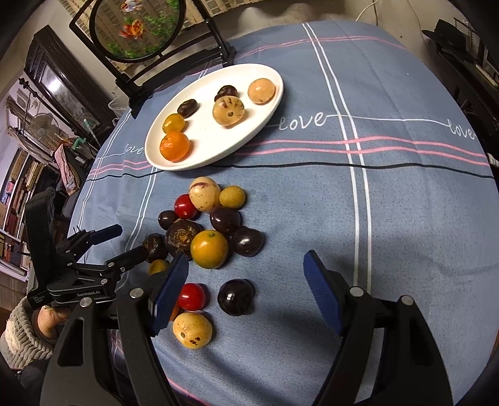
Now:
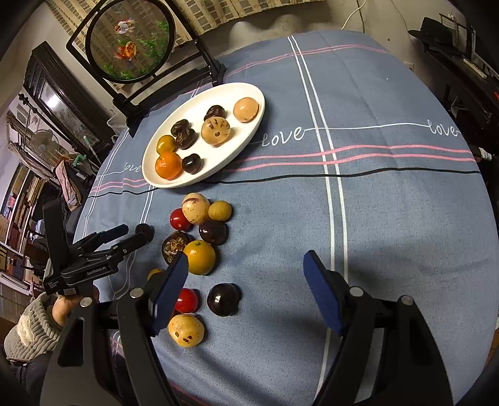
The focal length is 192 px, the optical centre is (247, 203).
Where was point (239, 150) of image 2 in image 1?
[255, 132]
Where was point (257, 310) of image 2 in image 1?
[274, 310]
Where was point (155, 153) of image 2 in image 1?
[160, 132]
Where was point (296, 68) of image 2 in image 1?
[314, 54]
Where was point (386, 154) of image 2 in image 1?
[411, 149]
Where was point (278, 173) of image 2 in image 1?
[299, 159]
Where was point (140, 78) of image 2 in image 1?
[145, 57]
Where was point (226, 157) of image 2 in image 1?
[240, 139]
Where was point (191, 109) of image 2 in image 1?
[200, 89]
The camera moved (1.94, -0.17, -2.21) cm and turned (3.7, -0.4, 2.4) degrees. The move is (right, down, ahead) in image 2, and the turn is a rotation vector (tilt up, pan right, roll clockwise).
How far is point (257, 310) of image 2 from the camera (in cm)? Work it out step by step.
Match in image 1: (274, 310)
Lens distortion: too large to triangulate
Estimated depth ≈ 16.9 cm
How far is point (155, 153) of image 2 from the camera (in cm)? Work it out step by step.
Match in image 1: (160, 132)
Lens distortion: too large to triangulate
Estimated depth ≈ 35.7 cm
